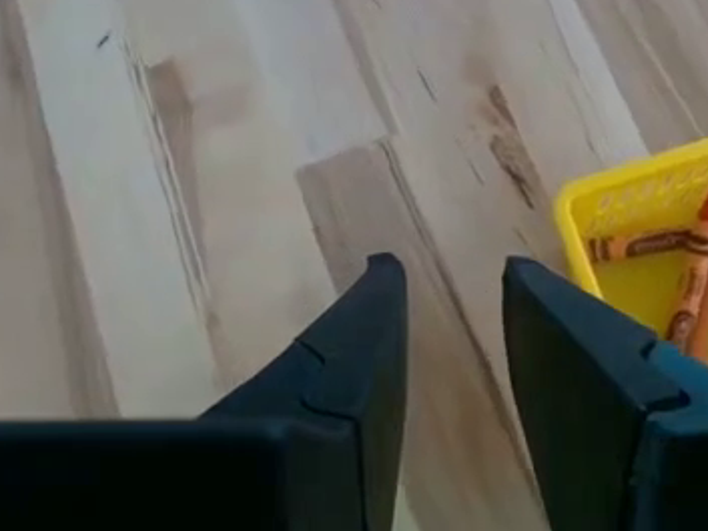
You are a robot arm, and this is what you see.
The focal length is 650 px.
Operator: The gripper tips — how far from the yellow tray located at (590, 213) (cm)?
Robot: 10.8 centimeters
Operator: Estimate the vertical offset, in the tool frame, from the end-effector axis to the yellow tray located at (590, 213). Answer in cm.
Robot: down by 2.9 centimeters
